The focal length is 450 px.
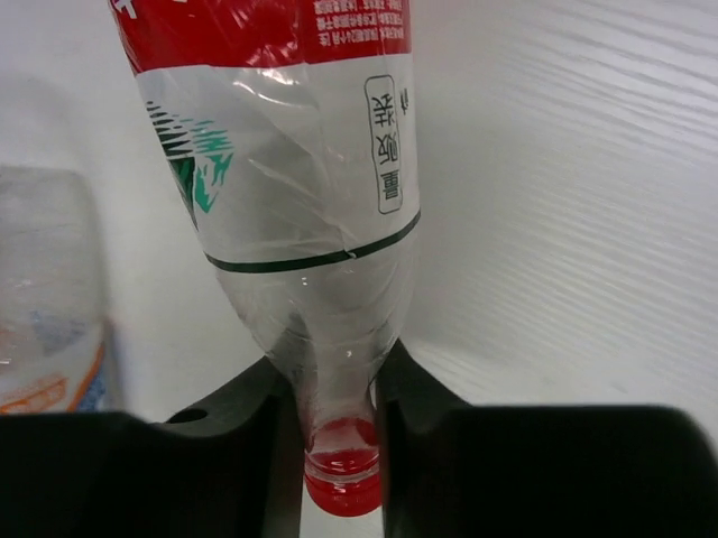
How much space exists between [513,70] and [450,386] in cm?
10.5

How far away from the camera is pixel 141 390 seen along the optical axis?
205 mm

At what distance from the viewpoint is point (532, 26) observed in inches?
4.72

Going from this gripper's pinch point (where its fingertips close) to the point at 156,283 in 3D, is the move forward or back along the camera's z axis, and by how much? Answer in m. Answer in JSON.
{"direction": "forward", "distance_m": 0.034}

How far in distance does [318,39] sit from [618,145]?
0.092 metres

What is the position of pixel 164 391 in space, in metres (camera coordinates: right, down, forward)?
(-0.090, 0.055, 0.201)

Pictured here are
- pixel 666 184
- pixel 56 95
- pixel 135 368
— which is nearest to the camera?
pixel 666 184

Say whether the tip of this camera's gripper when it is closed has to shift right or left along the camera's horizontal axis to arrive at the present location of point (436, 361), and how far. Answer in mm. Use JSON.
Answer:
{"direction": "right", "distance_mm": 32}

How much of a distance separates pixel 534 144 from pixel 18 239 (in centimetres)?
19.3

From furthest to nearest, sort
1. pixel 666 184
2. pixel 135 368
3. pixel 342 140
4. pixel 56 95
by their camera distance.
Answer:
pixel 135 368 → pixel 56 95 → pixel 666 184 → pixel 342 140

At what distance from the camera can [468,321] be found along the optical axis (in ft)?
0.492

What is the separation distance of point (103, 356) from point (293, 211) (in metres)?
0.161

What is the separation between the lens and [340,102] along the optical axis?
0.263ft

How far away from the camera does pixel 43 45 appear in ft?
0.542

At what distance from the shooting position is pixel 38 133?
0.585 ft

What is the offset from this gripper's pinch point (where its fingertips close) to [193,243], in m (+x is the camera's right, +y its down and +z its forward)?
(-0.060, -0.030, 0.023)

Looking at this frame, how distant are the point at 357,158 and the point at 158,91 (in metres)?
0.037

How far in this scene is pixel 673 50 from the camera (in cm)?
11.3

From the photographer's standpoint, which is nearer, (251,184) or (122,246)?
(251,184)

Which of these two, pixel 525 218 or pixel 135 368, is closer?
pixel 525 218

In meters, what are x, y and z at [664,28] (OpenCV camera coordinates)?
(0.077, -0.062, 0.112)

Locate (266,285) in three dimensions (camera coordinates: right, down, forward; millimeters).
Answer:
(-20, 3, 92)

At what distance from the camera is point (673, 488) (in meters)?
0.030

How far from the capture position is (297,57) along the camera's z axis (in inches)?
2.97

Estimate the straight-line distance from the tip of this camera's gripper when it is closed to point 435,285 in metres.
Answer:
0.034
